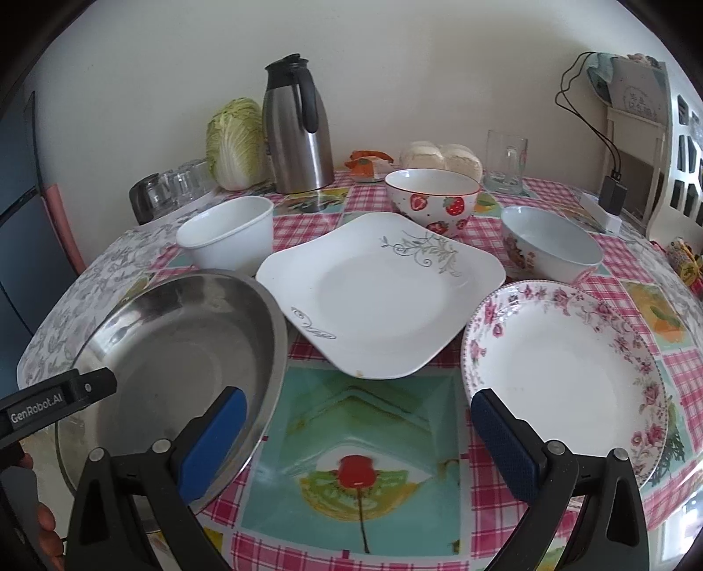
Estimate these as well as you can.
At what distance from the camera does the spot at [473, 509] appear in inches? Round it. 4 inches.
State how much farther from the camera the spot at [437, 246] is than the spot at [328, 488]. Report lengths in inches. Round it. 5 inches.
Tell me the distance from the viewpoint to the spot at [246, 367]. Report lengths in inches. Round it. 7 inches.
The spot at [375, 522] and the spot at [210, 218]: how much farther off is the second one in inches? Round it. 7 inches.
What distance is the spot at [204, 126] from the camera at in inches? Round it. 21 inches.
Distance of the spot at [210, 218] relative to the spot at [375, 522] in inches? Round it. 13 inches.
